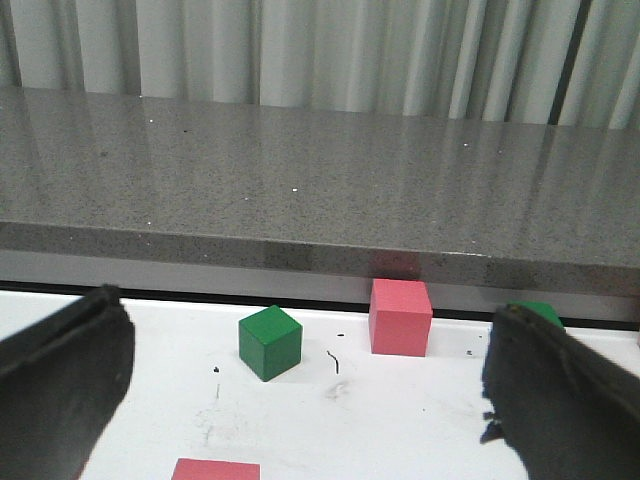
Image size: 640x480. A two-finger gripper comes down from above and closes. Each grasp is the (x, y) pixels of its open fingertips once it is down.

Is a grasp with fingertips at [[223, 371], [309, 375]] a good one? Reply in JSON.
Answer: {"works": false, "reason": "slips"}

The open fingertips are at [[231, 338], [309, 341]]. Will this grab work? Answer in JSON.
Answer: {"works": true}

